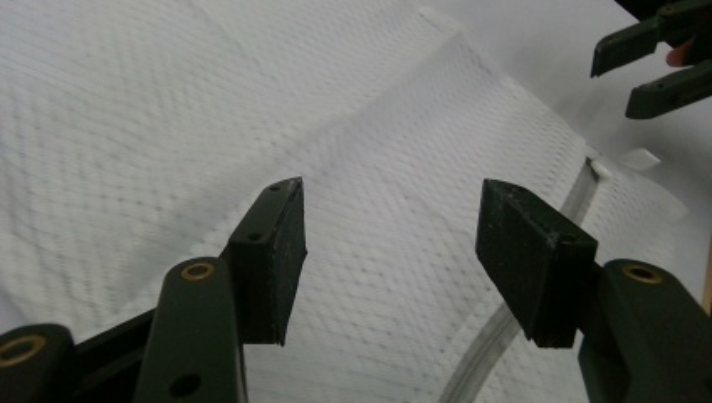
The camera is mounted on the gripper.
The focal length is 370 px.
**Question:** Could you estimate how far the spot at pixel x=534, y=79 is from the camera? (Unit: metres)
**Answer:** 0.281

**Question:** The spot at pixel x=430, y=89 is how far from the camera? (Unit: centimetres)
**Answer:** 23.4

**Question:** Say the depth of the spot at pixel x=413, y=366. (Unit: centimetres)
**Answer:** 15.4

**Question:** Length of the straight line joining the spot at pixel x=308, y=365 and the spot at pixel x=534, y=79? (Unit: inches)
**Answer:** 10.4

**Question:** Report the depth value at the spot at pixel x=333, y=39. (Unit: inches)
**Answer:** 8.8

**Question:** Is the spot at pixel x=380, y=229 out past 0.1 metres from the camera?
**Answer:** Yes

